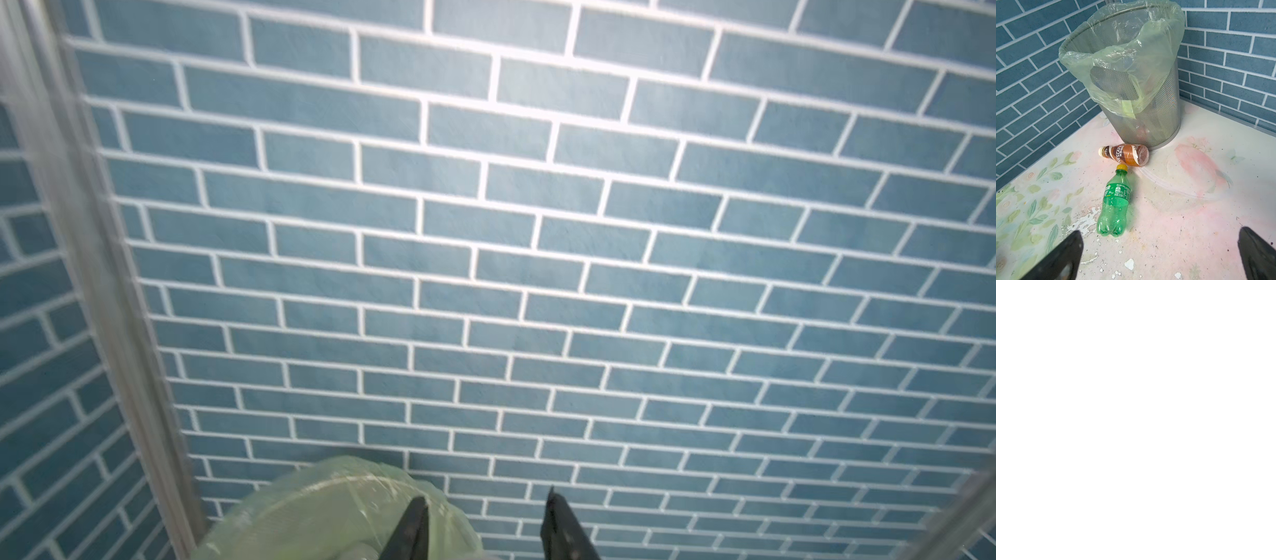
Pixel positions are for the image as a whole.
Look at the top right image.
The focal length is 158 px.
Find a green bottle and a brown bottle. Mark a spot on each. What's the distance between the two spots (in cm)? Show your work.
Green bottle: at (1115, 206), depth ≈ 35.6 cm
Brown bottle: at (1124, 156), depth ≈ 43.4 cm
Gap in the image plane ≈ 9.9 cm
Depth gap = 43.4 - 35.6 = 7.8 cm
Total distance = √(gap in the image plane² + depth gap²) = √(9.9² + 7.8²) = 12.6 cm
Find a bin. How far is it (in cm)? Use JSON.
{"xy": [1161, 109], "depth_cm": 39.7}
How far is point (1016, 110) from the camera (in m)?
0.519
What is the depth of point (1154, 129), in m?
0.437
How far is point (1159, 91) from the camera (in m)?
0.353
